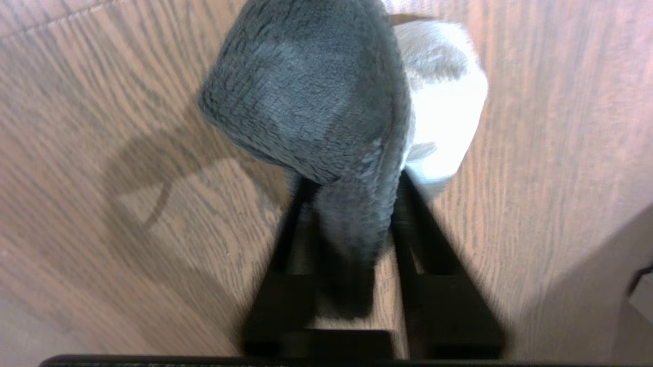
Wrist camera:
the spot at pixel (x=98, y=237) z-depth	0.26 meters
distant one of the spot at pixel (x=193, y=308), the spot at pixel (x=609, y=89)	the spot at pixel (x=193, y=308)
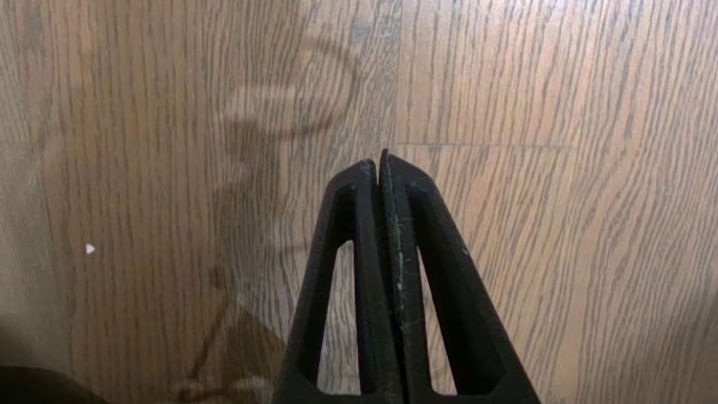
the spot at pixel (x=664, y=191) z-depth	0.48 meters
distant one of the spot at pixel (x=590, y=252), the spot at pixel (x=240, y=26)	the spot at pixel (x=590, y=252)
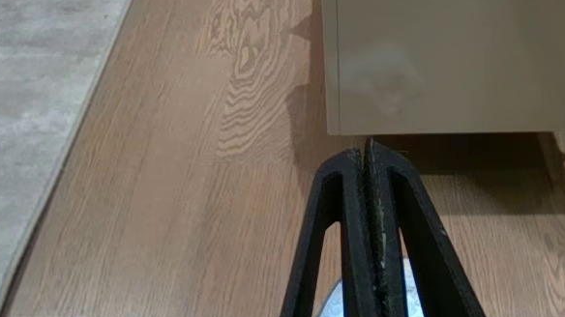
the spot at pixel (x=165, y=53) z-depth	1.33 meters
distant one of the spot at pixel (x=468, y=38), the spot at pixel (x=544, y=156)	the spot at pixel (x=544, y=156)
